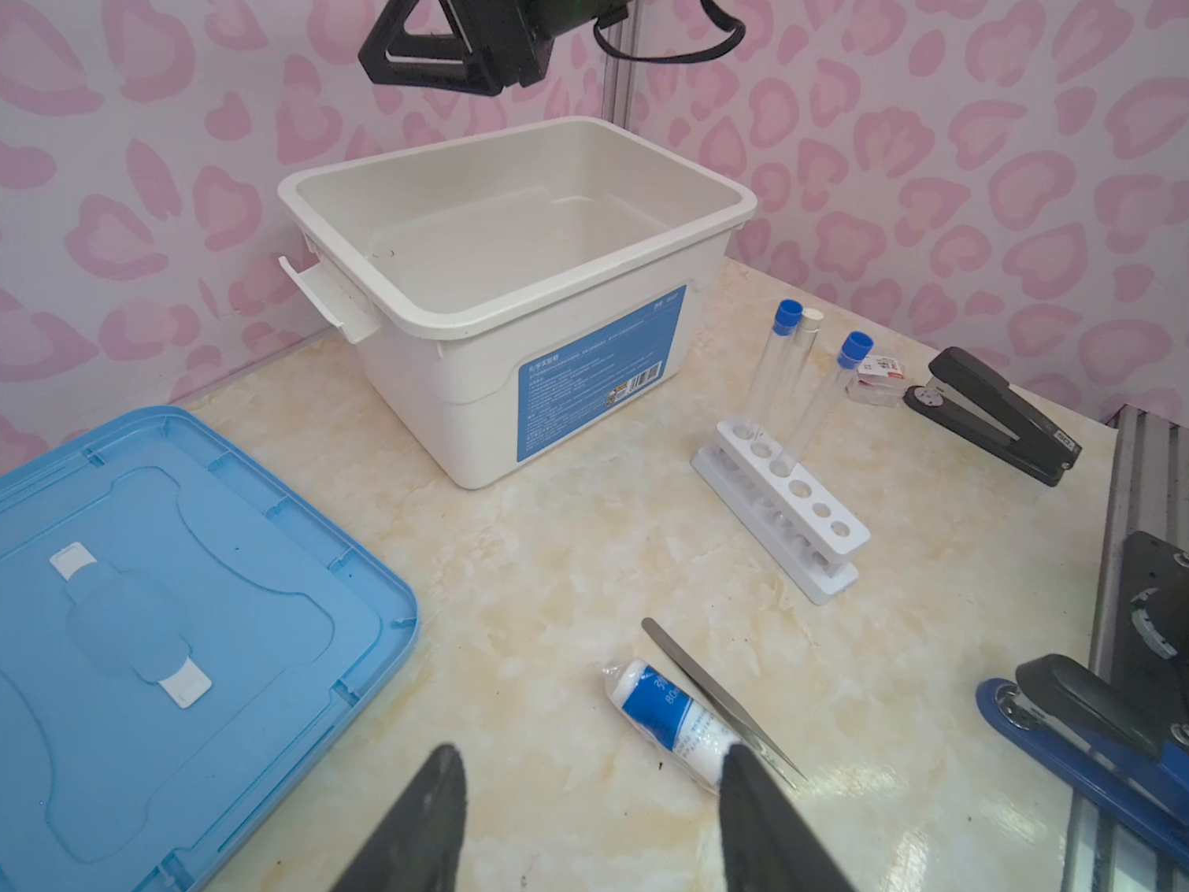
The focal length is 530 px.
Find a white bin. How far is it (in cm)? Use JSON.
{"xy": [520, 253], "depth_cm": 57.0}
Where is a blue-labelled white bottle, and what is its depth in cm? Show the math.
Pixel: (672, 719)
Edge pixels: (652, 739), (690, 696)
Size in pixels = √((690 - 652)² + (739 - 696)²) = 57 px
Actual size ≈ 3.3 cm
Distance from the camera = focal length × actual size / size in pixels = 530 × 3.3 / 57 = 30.7 cm
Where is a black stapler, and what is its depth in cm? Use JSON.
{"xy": [966, 401], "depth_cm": 54.4}
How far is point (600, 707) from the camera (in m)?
0.34
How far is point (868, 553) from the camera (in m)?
0.44
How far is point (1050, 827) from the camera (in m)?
0.32
